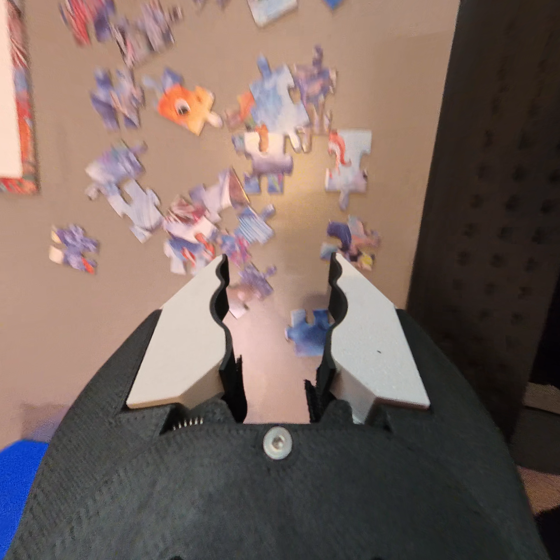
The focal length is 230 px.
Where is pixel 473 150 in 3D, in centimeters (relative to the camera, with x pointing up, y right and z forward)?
(9.3, 13.9, 16.8)

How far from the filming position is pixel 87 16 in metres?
0.196

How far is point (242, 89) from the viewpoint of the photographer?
0.638 ft

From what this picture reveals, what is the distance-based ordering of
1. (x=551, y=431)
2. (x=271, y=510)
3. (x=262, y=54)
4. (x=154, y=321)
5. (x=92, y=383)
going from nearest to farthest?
(x=271, y=510), (x=92, y=383), (x=154, y=321), (x=262, y=54), (x=551, y=431)

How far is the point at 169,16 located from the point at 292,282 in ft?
0.787

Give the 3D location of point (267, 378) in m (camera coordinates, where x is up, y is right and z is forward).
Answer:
(-0.098, -0.012, 0.235)

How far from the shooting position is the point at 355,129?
0.191m

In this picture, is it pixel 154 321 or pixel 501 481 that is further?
pixel 154 321

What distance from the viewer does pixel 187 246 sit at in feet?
0.722

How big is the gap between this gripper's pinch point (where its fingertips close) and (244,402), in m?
0.171

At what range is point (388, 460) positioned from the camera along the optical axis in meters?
0.047

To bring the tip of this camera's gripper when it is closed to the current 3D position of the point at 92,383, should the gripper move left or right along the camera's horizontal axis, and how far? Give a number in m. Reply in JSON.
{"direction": "left", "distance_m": 0.052}

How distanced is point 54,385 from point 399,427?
35.8 centimetres

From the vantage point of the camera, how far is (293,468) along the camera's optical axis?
0.045 metres

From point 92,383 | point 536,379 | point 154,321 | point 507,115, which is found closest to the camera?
point 92,383

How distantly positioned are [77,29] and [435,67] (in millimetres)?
294

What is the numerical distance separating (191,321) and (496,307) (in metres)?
0.223

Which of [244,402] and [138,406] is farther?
[244,402]

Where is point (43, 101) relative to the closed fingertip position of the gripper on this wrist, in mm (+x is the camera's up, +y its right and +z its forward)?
(145, -213, 60)

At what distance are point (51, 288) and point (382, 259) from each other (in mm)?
328

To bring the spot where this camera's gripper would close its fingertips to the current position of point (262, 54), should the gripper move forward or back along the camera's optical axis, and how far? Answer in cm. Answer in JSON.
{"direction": "forward", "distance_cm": 3.7}

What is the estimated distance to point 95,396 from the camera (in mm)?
62

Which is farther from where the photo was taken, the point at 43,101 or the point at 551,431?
the point at 551,431

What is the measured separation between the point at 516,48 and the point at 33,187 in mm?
403

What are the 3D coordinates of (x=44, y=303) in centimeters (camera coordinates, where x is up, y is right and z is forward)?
(-2.5, -24.6, 24.6)

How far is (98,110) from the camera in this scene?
0.681 feet

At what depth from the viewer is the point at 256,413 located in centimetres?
24.3
